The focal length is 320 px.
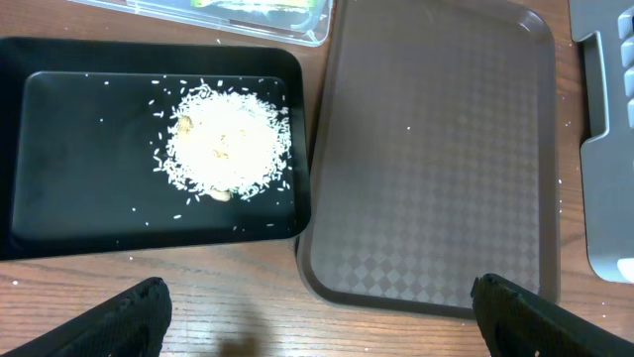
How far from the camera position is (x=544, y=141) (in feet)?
1.33

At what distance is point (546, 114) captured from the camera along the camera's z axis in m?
0.42

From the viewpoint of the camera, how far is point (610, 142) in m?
0.38

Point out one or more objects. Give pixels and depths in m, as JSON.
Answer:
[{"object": "rice scraps", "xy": [223, 144], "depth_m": 0.319}, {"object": "black tray", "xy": [59, 214], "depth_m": 0.286}]

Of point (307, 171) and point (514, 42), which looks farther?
point (514, 42)

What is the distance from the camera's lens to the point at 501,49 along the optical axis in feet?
1.39

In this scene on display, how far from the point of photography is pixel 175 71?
1.075 ft

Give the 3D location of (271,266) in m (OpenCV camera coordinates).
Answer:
(-0.047, 0.085, 0.315)

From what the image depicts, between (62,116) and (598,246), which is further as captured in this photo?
(598,246)

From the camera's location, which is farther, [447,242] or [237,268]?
[447,242]

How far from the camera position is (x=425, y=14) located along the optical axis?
410mm

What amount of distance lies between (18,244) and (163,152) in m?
0.14

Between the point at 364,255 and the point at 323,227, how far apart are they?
0.05 meters

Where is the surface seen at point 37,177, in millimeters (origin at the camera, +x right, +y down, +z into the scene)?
(-256, -2, 288)

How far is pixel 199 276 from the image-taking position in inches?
11.84

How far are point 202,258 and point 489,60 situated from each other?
0.42 metres

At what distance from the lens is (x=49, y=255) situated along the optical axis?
0.27 metres

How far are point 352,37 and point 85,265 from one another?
362mm
